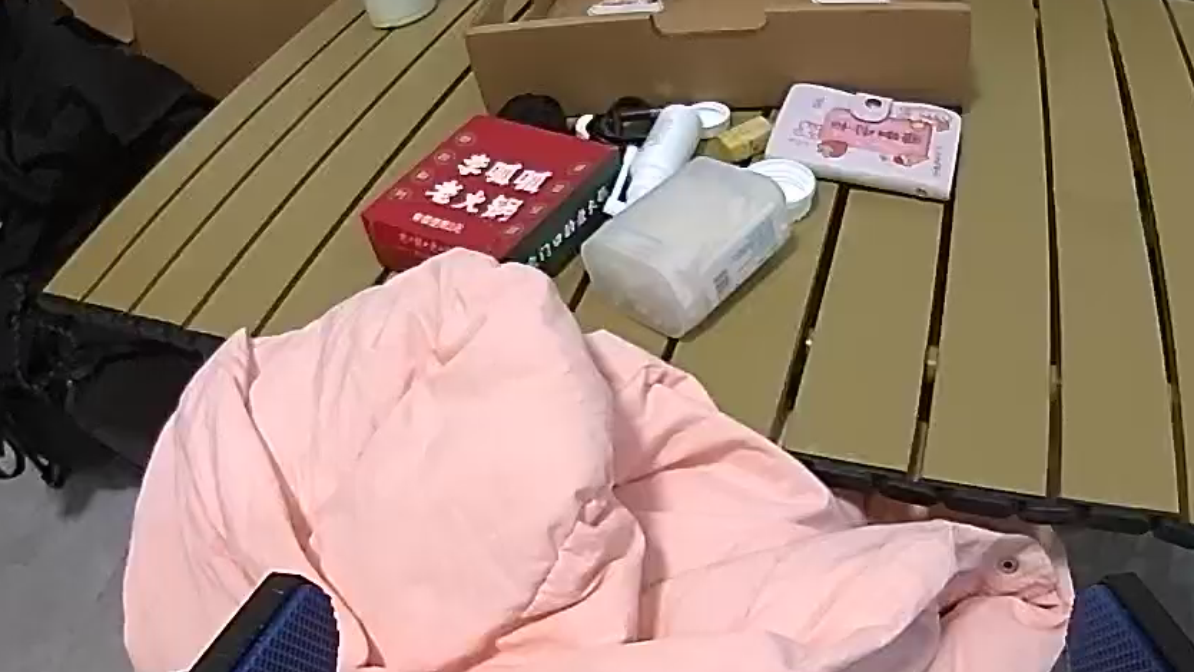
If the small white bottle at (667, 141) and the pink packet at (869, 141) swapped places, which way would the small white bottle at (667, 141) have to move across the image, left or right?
right

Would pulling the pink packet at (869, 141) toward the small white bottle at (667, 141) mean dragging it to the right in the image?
no

